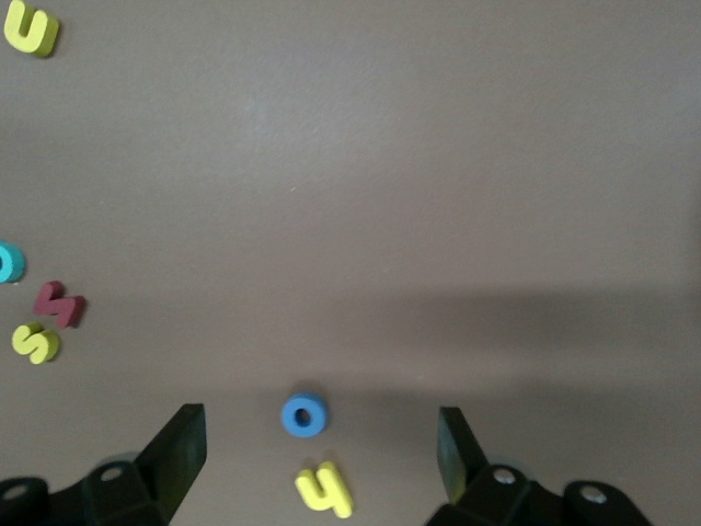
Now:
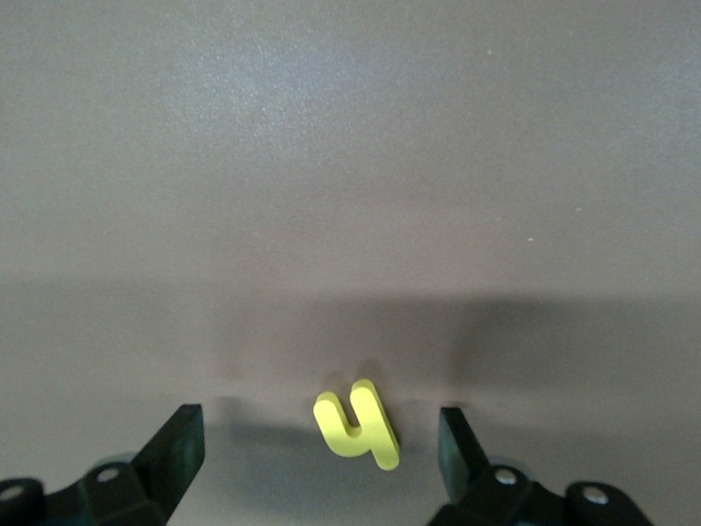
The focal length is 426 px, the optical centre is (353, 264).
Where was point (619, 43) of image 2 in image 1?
[461, 262]
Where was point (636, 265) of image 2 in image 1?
[486, 391]
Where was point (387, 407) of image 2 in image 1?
[342, 479]
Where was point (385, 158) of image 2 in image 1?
[328, 331]
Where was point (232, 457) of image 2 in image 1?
[249, 511]
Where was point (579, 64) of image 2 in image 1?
[439, 274]
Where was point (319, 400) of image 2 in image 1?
[299, 477]
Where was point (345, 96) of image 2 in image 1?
[301, 296]
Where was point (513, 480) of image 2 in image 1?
on the gripper
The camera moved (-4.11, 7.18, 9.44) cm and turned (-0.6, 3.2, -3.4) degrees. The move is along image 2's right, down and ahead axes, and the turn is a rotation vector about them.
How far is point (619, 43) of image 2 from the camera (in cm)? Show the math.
Same point in image 1: (461, 262)
Lens distortion: small
Without the rotation = (461, 262) rotated by (0.6, -3.2, 3.4) degrees = (436, 263)
Parallax in y = 263 - 43 = 220 px
Pixels from centre = 263 - 264 = -1 px
Depth = (focal length × move down - pixels from centre × move ahead) / parallax = (426 × 7.18 - (-1) × 9.44) / 220 = (3058.68 - (-9.44)) / 220 = 3068.12 / 220 = 13.9 cm
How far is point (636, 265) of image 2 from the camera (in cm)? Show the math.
Same point in image 1: (486, 391)
Lens distortion: small
Without the rotation = (486, 391) rotated by (0.6, -3.2, 3.4) degrees = (453, 391)
Parallax in x = 453 - 636 = -183 px
Pixels from centre = 453 - 353 = 100 px
Depth = (focal length × move right - pixels from centre × move ahead) / parallax = (426 × (-4.11) - 100 × 9.44) / (-183) = (-1750.86 - 944) / (-183) = -2694.86 / (-183) = 14.7 cm
